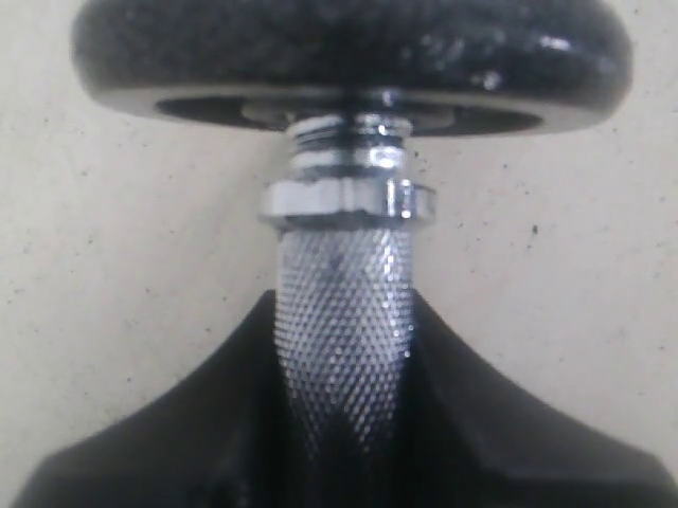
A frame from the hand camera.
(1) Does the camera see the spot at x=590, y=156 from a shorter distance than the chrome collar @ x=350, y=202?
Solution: no
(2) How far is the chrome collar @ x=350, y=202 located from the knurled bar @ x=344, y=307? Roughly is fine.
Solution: 2cm
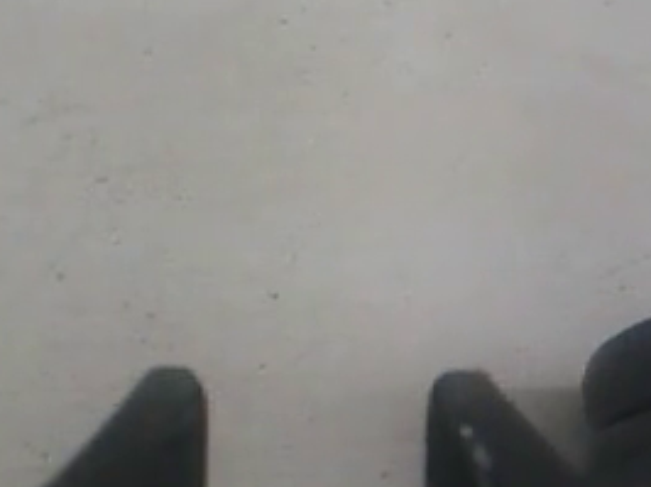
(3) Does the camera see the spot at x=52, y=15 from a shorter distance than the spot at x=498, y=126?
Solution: yes
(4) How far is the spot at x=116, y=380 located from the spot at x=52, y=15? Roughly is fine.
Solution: 7cm
